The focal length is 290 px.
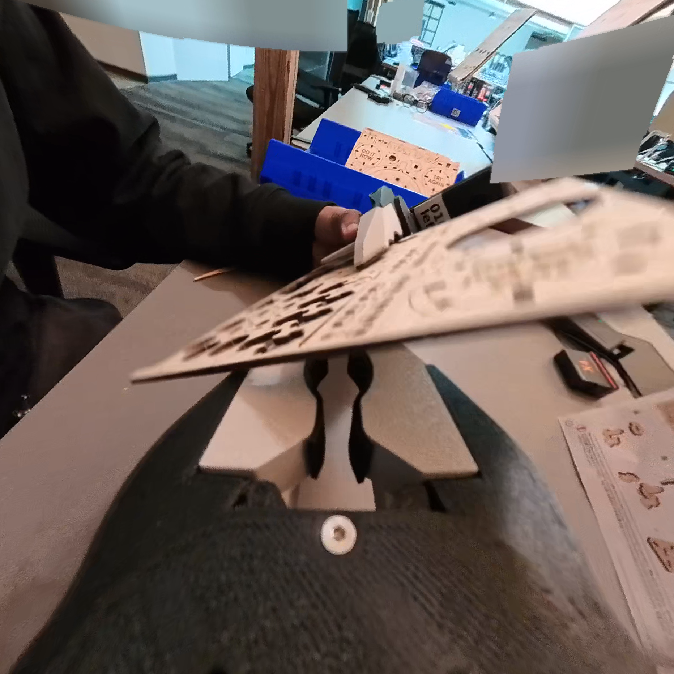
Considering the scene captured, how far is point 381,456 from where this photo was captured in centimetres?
6.9

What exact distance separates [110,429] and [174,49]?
4.797 meters

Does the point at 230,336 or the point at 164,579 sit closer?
the point at 164,579

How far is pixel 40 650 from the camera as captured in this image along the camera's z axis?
0.138ft

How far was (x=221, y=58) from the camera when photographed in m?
3.920

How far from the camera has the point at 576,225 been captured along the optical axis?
72mm

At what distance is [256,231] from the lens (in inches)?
12.42

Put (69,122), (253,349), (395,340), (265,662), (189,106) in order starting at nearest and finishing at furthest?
(265,662), (395,340), (253,349), (69,122), (189,106)

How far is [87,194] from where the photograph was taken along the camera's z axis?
12.14 inches

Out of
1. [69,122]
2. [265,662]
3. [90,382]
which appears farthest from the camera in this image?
[69,122]

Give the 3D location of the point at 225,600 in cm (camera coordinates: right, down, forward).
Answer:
(-1.6, 3.8, 4.3)

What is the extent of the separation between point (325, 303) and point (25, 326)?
37.0cm

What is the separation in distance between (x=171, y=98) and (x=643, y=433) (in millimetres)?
4210

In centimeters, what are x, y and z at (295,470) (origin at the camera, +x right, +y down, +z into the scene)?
(-1.0, 3.2, 7.0)

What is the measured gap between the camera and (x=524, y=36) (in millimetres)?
4140

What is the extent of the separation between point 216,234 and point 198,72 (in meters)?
4.911

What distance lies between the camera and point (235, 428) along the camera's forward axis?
7.4 centimetres

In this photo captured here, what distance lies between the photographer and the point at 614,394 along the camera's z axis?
357 millimetres

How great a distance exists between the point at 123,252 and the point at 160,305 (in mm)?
144

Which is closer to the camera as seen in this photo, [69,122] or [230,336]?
[230,336]

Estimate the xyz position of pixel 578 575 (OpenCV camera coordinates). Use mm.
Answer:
(40, 40, 49)

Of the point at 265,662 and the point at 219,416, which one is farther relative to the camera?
the point at 219,416

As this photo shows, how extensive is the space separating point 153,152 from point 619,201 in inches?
16.10
